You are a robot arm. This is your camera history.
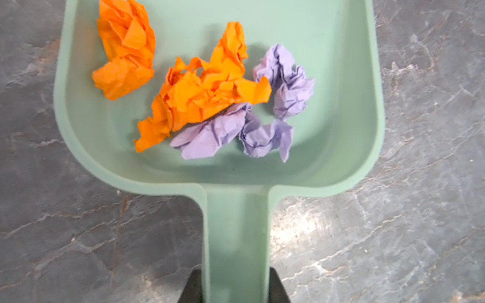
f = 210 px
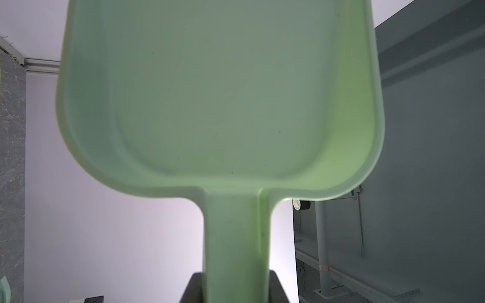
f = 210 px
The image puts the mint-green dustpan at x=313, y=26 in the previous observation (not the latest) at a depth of 5.4 in.
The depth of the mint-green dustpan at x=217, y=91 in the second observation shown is 4.6 in.
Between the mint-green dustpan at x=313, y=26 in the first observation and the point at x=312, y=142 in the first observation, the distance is 2.7 in.
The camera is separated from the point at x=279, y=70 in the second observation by 4.9 in.
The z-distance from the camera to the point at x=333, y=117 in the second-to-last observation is 5.1 in.
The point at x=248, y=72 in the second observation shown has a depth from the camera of 4.8 in.
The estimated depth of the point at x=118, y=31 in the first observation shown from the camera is 3.8 in.
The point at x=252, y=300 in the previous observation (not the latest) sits 3.0 in from the camera.
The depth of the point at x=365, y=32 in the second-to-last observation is 4.8 in.
